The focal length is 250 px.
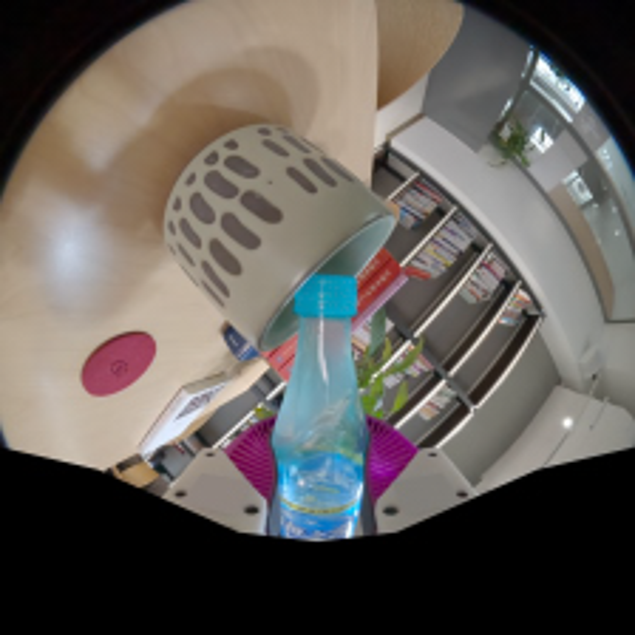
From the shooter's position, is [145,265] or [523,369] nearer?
[145,265]

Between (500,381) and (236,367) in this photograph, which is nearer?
(236,367)

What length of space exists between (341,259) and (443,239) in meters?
1.979

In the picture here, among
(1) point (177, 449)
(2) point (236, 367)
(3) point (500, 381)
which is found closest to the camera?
(2) point (236, 367)

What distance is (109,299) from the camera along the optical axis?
11.1cm

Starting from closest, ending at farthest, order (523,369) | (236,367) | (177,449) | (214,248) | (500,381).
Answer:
(214,248) < (236,367) < (500,381) < (523,369) < (177,449)

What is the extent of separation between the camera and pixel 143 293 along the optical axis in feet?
0.453

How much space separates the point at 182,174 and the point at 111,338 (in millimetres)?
133

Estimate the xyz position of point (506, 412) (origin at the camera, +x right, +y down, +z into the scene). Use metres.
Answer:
(1.880, 0.960, 1.787)

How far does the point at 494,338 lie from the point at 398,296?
40.31 inches

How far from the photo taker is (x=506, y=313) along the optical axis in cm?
165.5

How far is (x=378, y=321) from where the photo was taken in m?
0.489

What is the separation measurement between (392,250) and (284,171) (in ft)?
6.874

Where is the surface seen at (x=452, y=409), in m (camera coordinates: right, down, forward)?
(1.199, 0.834, 1.878)

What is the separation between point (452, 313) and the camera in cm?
190.5

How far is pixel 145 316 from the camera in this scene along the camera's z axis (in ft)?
0.517

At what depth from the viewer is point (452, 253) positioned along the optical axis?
1.746 meters

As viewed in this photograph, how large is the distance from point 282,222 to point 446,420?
230.1 cm

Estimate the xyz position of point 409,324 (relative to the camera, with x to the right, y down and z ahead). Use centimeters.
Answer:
(75.6, 6.5, 196.7)

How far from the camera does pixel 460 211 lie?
5.364ft

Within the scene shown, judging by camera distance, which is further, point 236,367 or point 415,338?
point 415,338

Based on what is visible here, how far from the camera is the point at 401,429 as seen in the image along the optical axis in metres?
1.936

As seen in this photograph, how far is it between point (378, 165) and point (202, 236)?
245.8 cm
